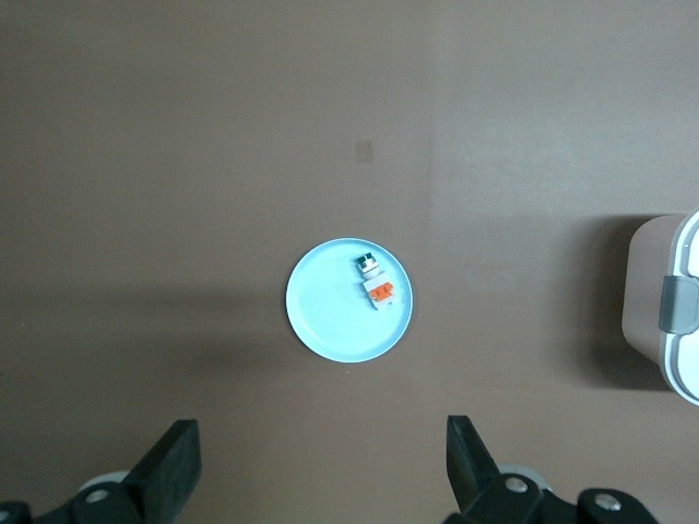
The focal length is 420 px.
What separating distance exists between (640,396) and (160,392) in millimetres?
731

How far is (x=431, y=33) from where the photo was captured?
57.5 cm

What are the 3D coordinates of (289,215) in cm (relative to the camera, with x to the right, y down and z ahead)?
(-9.2, -7.4, 61.7)

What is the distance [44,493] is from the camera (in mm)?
695

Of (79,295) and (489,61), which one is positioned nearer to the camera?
(489,61)

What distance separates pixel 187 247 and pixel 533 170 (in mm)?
513

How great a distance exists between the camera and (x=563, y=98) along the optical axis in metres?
0.576

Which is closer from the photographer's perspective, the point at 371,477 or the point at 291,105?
the point at 291,105

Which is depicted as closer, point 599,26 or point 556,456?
point 599,26

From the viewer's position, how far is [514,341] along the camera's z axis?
2.040 feet

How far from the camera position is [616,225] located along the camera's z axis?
594 mm

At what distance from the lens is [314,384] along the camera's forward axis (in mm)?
647

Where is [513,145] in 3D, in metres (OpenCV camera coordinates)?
(0.223, -0.168, 0.588)

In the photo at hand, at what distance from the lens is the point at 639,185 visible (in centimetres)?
58.5

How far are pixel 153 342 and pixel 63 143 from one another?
0.324 metres

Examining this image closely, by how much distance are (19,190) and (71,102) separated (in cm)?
15.8

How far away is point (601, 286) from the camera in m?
0.605

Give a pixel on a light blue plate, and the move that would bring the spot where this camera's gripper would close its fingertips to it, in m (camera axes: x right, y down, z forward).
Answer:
(328,310), offset (-0.027, 0.003, 0.463)

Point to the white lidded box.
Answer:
(675, 310)
